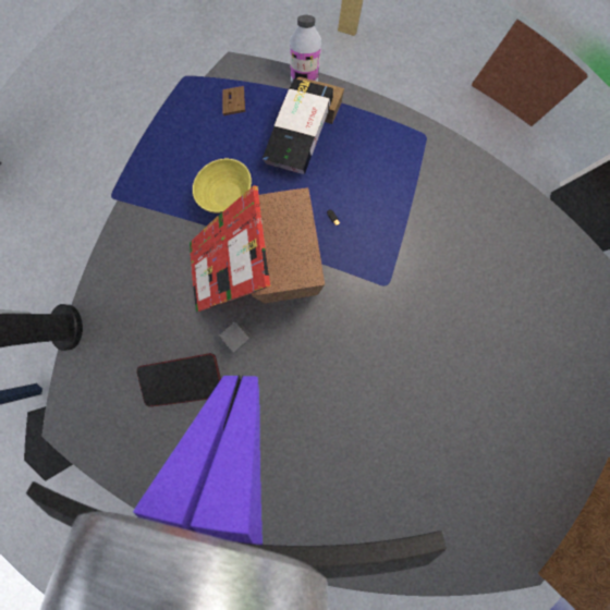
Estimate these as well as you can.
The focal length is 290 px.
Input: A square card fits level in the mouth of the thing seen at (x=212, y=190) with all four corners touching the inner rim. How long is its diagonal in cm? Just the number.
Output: 9.2
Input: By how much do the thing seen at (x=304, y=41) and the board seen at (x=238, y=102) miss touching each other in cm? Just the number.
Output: 9.8
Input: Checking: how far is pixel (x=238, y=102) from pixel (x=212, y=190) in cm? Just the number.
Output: 20.1
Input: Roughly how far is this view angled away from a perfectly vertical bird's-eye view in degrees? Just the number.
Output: 4
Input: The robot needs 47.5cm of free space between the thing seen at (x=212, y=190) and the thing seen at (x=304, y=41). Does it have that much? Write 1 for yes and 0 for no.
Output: 0
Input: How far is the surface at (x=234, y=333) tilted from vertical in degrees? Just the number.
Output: 89
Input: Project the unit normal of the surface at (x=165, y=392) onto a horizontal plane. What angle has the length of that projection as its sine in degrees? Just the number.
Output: 0
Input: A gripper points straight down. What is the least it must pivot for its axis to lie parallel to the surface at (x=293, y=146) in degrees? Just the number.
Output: 72
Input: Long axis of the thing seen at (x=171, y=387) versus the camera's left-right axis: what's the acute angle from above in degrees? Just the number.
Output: 12
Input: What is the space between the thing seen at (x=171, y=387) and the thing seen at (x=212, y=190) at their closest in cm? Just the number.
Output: 22.0
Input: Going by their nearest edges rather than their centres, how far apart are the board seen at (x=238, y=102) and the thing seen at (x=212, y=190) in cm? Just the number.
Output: 13.9
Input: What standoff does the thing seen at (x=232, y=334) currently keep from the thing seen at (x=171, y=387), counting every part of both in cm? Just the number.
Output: 3.3
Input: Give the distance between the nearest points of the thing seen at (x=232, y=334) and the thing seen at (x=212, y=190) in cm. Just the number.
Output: 16.7
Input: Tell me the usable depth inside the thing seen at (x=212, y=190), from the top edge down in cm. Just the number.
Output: 4.1
